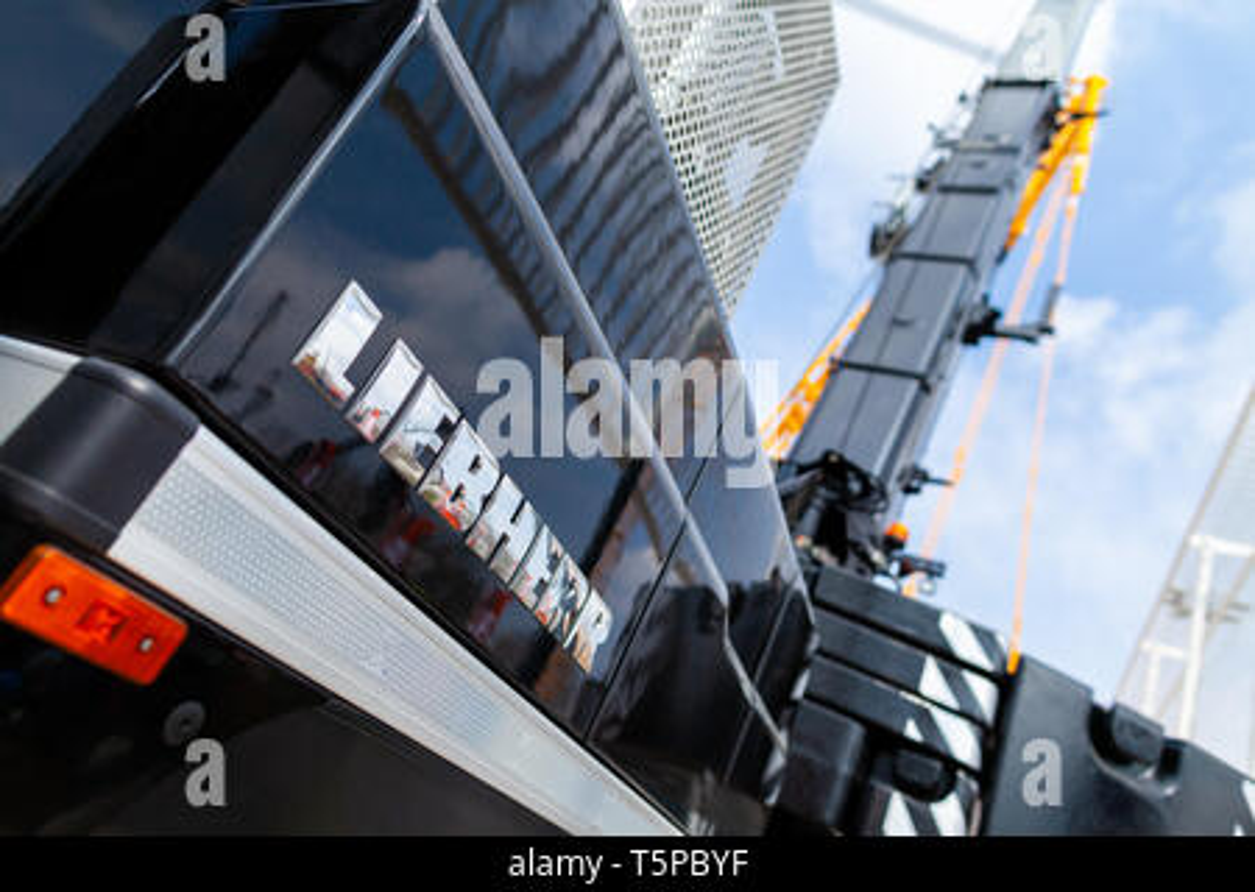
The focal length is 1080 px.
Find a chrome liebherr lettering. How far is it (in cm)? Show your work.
Pixel: (453, 472)
Edge pixels: (324, 319), (598, 645)
Apparent size = √((598 − 324)² + (645 − 319)²) = 426 px
Real size ≈ 50.0 cm
Depth = focal length × real size / apparent size = 1080 × 50.0 / 426 = 126.8 cm
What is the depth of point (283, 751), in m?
1.147
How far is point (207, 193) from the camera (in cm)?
104.0
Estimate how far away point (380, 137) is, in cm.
111.5
